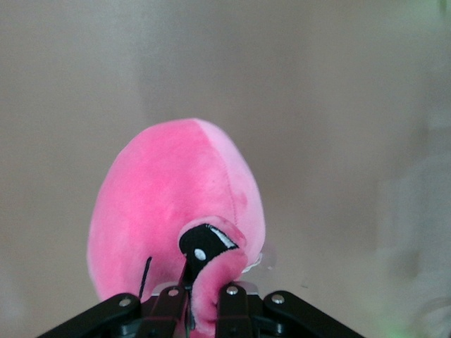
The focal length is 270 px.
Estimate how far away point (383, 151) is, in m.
0.561
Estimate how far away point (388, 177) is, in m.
0.579
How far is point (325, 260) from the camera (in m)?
0.611
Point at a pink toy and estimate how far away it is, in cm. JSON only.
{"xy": [180, 184], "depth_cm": 15.3}
